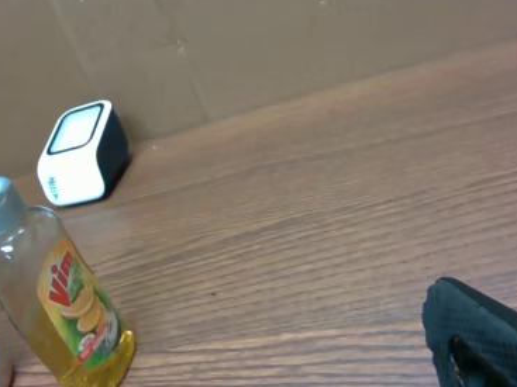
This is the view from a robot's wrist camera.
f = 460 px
How far must I push the gripper forward so the fingertips line up with the bottle at (40, 279) in millimeters? No need to be exact. Digits only.

142

How should I move, left or right, to get my gripper in line with the bottle at (40, 279)?

left

